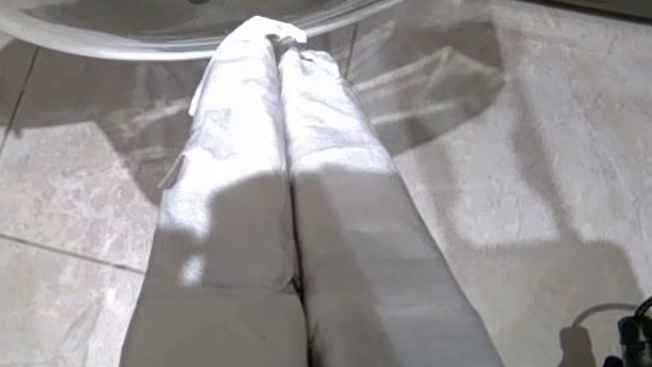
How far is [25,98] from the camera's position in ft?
2.636

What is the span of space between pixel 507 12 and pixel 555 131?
136mm

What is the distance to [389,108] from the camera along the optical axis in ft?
2.730

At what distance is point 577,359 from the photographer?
779 mm

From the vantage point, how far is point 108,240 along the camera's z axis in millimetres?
771

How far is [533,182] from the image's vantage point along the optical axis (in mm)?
823

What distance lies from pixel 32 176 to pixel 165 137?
0.463 feet

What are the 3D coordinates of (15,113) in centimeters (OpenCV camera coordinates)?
(-32.4, -7.2, 79.9)

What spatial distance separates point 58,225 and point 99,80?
0.160m

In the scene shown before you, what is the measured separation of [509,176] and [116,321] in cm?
40.6

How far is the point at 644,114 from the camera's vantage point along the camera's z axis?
85.2cm

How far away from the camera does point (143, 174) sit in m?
0.793

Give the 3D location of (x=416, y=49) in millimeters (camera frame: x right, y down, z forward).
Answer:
(92, -141, 851)

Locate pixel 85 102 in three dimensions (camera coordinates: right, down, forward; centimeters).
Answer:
(-25.1, -8.4, 80.8)

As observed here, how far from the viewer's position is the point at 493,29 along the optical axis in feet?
2.835

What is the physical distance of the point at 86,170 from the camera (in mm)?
789

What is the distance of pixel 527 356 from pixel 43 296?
452 millimetres

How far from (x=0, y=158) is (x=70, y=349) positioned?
0.679ft
